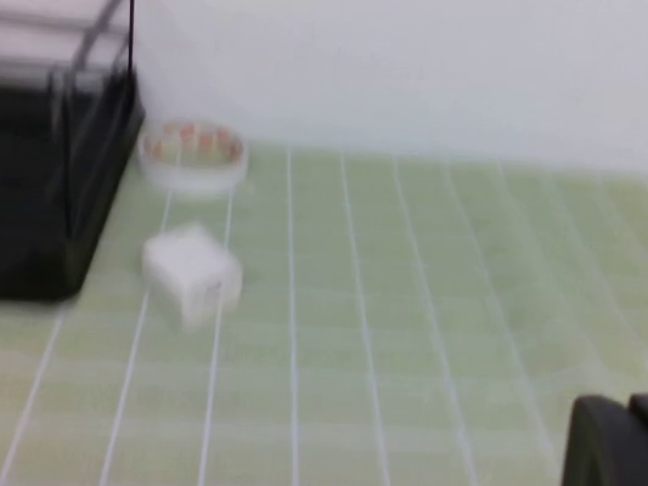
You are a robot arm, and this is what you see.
less depth (point (x=300, y=109) vs point (x=490, y=455)) = Point (x=490, y=455).
measured depth of point (x=564, y=24) = 656 mm.
distance from camera to point (x=78, y=463) = 378 mm.
point (x=354, y=152) depth estimate = 690 mm.
depth at point (x=217, y=242) = 548 mm.
depth reading for point (x=479, y=66) = 675 mm.
line length point (x=354, y=152) to point (x=300, y=109) = 64 mm.
